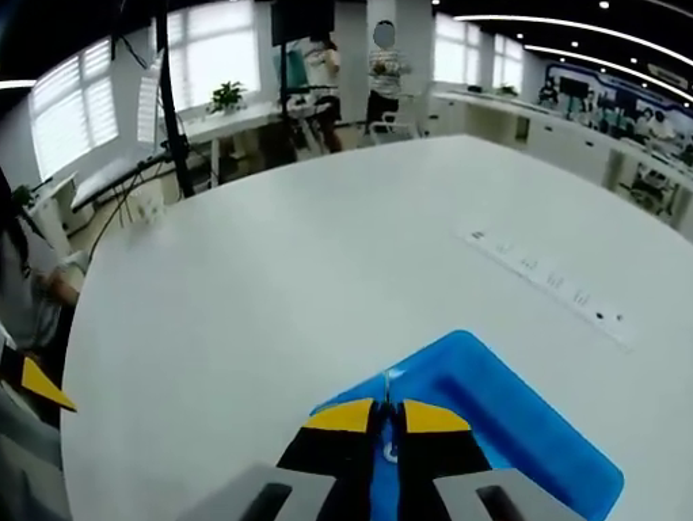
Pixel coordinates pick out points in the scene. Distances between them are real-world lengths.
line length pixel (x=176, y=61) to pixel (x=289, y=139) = 8.4 feet
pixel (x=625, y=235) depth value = 1.2 feet
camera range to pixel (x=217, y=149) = 5.8 feet
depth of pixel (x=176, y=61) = 8.7 feet
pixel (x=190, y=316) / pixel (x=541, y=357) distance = 1.2 feet
